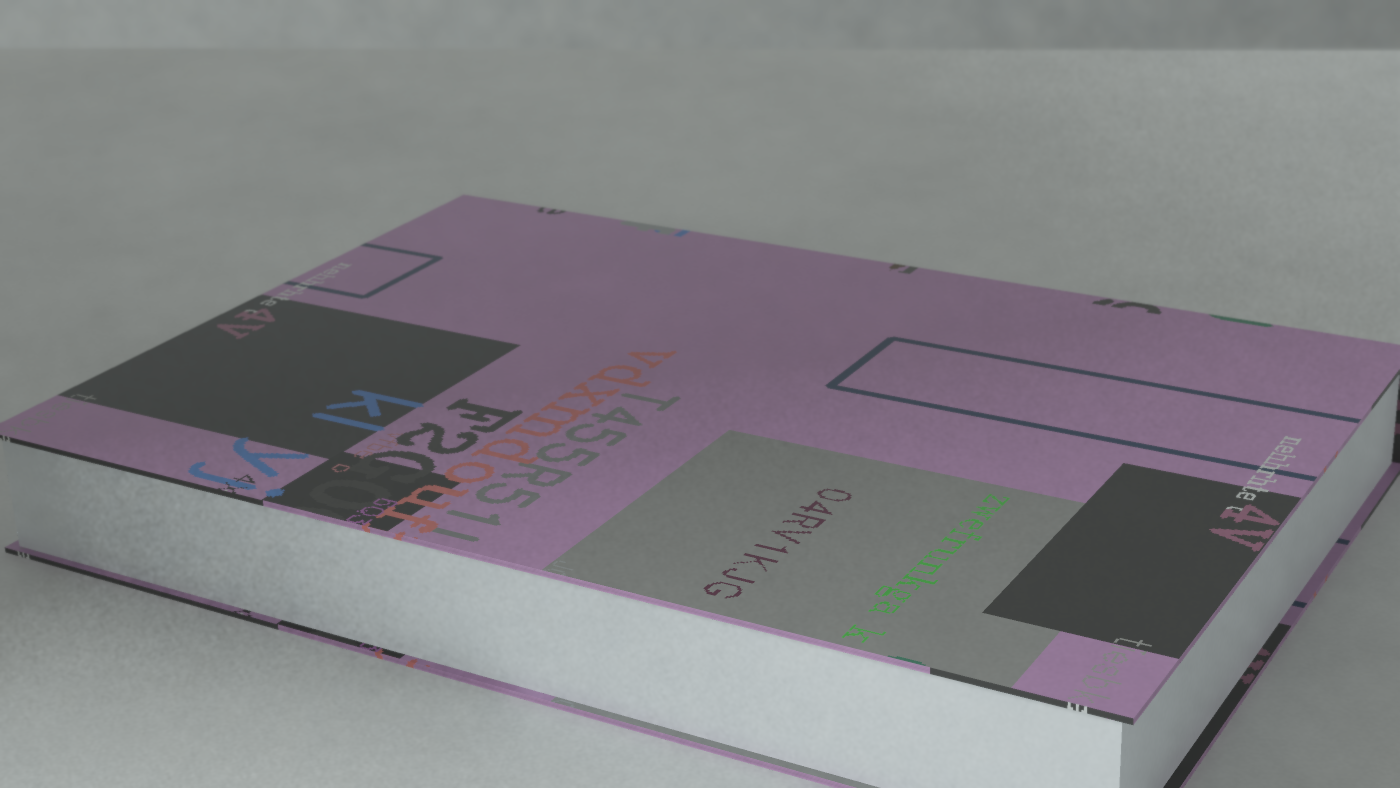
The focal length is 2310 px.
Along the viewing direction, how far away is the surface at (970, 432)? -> 14.5 inches
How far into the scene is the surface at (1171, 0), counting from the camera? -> 140.2 inches
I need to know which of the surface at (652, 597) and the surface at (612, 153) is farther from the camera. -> The surface at (612, 153)
